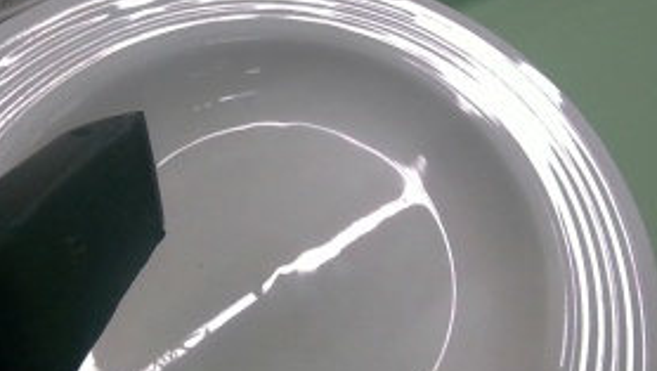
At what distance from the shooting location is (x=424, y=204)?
0.177 metres

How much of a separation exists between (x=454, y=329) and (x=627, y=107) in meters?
0.133

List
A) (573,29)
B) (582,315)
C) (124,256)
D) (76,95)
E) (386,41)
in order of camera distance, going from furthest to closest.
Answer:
(573,29) > (386,41) > (76,95) > (582,315) > (124,256)

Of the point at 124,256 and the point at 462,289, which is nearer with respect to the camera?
the point at 124,256

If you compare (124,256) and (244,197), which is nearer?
(124,256)

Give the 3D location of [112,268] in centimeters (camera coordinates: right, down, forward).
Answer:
(-3.1, 1.2, 7.8)

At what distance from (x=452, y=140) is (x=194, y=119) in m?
0.089

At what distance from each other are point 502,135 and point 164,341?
123 millimetres

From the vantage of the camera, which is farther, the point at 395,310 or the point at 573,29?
the point at 573,29

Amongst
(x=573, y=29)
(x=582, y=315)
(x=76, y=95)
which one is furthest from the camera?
(x=573, y=29)

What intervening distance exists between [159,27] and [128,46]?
0.012m

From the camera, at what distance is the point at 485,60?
0.179 meters

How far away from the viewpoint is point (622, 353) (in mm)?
133

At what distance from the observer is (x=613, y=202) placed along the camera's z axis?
154mm

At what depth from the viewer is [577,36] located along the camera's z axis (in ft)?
0.753

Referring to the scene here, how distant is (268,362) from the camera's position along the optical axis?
15.1 cm

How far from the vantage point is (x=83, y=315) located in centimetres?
7.2

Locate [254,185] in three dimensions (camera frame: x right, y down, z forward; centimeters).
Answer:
(-2.4, 0.0, 17.6)

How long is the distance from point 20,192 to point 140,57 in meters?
0.114

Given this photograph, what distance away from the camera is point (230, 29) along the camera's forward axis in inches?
7.04

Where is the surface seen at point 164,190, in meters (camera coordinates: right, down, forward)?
(-0.052, 0.001, 0.172)

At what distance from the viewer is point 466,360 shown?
0.497 ft

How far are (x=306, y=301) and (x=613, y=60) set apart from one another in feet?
0.590
